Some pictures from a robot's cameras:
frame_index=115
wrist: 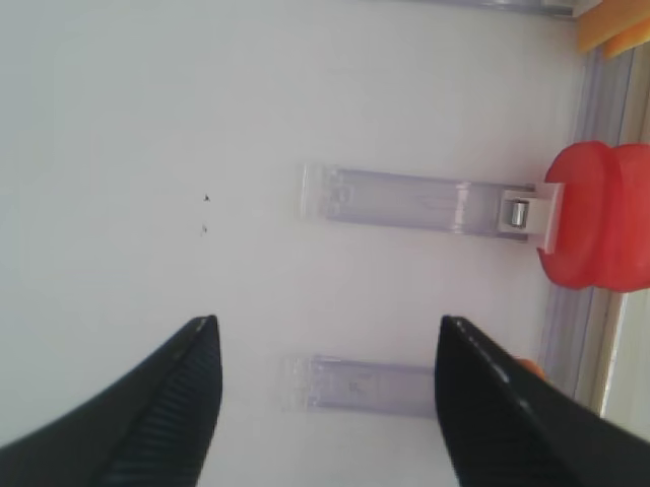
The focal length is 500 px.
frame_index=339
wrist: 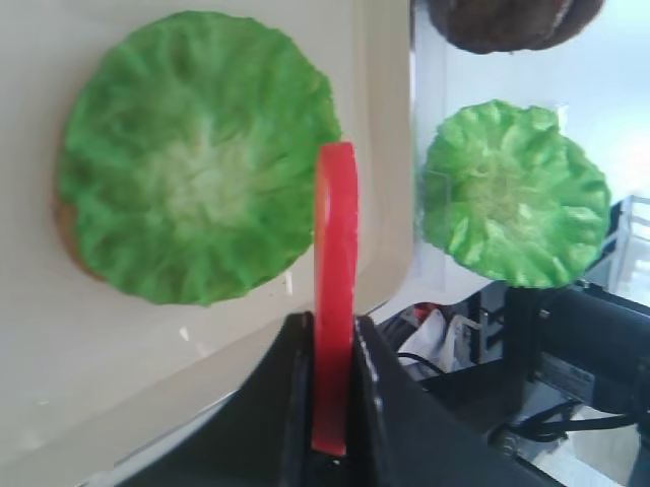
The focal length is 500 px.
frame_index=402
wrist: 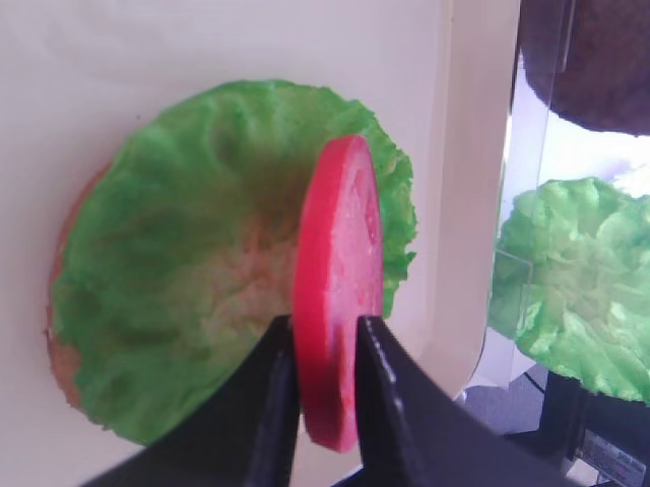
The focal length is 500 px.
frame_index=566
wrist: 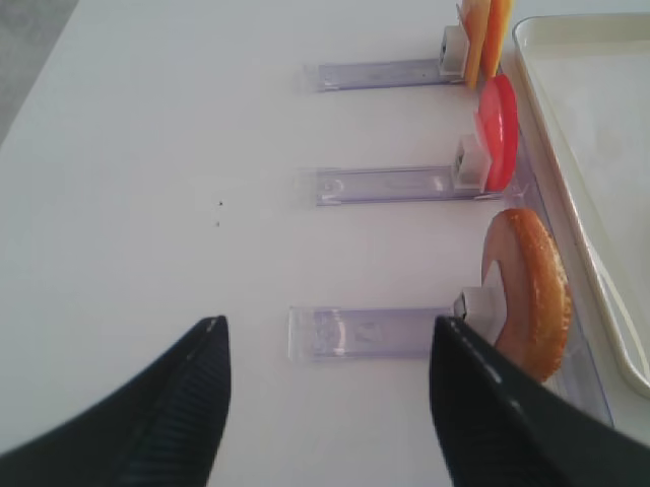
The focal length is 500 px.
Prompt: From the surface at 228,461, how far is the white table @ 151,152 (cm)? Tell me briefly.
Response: roughly 26.8 cm

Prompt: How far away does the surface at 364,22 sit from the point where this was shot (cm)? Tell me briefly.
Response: I'd estimate 53.5 cm.

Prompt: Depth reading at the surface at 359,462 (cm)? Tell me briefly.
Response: Around 28.5 cm.

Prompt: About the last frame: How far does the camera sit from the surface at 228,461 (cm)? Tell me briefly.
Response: I'd say 29.0 cm.

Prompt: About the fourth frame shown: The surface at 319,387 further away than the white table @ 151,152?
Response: no

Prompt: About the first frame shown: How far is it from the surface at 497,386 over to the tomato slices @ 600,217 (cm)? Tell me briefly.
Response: Roughly 18.7 cm.

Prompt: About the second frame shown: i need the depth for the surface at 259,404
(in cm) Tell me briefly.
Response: Its depth is about 7.8 cm.

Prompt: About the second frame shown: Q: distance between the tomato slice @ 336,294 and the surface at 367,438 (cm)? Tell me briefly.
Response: It comes to 2.9 cm.

